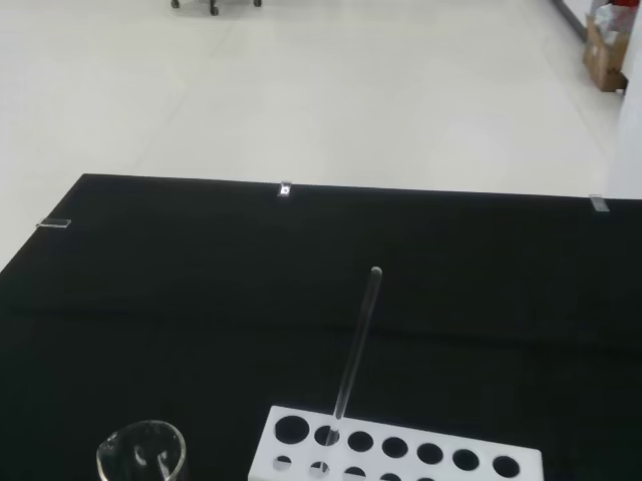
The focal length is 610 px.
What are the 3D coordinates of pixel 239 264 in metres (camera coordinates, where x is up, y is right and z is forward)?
(-0.031, -0.117, 0.842)

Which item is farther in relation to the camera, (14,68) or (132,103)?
(14,68)

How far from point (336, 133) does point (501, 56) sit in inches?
52.06

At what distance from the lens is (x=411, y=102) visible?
9.615 ft

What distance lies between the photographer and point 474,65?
3.324 meters

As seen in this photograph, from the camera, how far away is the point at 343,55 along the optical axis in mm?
3449

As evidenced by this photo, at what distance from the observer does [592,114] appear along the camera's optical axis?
282.8cm

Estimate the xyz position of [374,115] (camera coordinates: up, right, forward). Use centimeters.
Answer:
(57.9, 23.2, 281.6)

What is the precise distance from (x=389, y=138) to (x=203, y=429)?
213.7 centimetres

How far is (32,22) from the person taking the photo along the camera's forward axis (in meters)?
3.888

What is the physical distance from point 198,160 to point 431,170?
0.932 metres

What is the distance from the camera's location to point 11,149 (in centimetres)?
252.2

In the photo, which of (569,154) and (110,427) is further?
(569,154)

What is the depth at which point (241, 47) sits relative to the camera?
11.661ft

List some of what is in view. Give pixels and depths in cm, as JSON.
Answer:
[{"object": "black cloth", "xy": [200, 272], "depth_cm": 82.7}, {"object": "rack", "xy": [402, 451], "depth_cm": 50.3}, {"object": "rod", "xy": [355, 346], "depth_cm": 47.8}]

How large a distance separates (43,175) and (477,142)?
1.742 metres

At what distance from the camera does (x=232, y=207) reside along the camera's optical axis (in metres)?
0.960

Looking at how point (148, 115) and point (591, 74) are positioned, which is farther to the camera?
point (591, 74)
